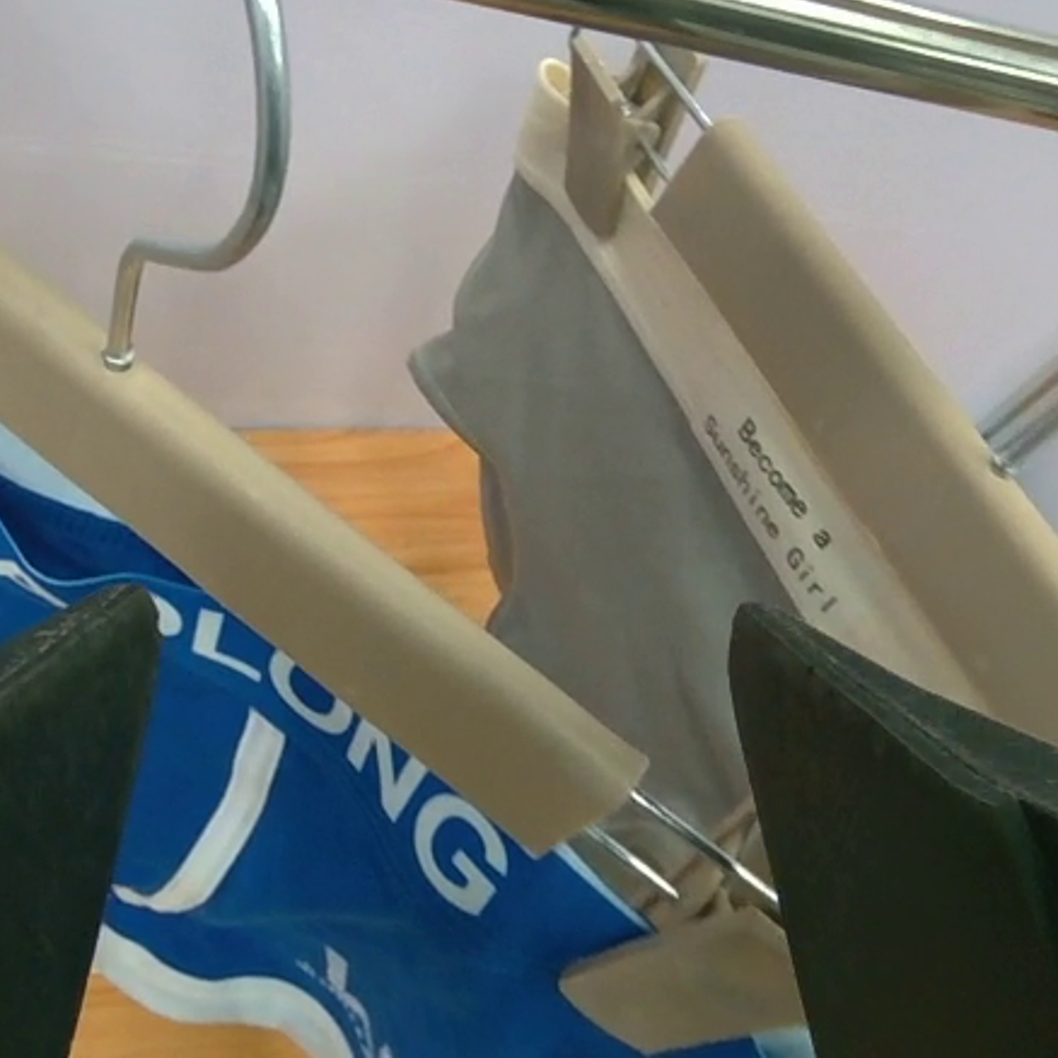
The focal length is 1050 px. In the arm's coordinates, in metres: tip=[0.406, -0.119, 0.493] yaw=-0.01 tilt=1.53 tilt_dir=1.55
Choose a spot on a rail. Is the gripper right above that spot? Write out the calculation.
Rail: pixel (846, 22)
Going straight down, the gripper lands at: (433, 618)
Error right in the image: about 0.025 m
Error up in the image: about 0.037 m
Image right, in the arm's axes = (cos(yaw), sin(yaw)) = (cos(-0.01), sin(-0.01)) = (1.000, -0.010)
Image up, in the arm's axes = (-sin(yaw), cos(yaw)) = (0.010, 1.000)
Move = error right * image right + error up * image up = 0.025 * (1.000, -0.010) + 0.037 * (0.010, 1.000) = (0.025, 0.037) m
Target = tip + move = (0.406, -0.119) + (0.025, 0.037) = (0.431, -0.082) m
Distance to move = sqrt(0.025^2 + 0.037^2) = 0.045 m
Lined up (within 0.02 m)? 0.045 >= 0.02, so no
